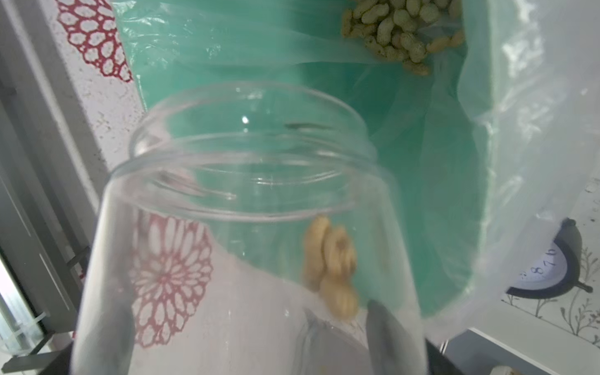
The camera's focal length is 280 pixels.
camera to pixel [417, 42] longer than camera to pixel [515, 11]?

yes

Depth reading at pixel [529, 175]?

9.9 cm

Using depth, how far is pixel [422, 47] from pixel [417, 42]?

0.6 cm

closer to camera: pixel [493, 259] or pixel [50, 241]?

pixel [493, 259]

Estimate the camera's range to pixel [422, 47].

25.8 cm

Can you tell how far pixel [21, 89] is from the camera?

25.9 cm

